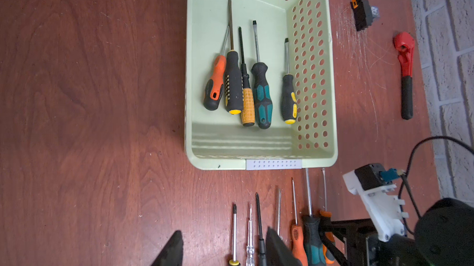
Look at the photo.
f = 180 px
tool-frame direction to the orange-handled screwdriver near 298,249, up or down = down
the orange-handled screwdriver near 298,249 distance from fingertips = 257 millimeters
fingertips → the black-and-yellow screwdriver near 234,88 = 206 millimeters
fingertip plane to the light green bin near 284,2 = 344 millimeters
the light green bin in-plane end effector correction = 111 millimeters right / 148 millimeters up
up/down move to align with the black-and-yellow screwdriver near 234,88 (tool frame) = 25 millimeters up
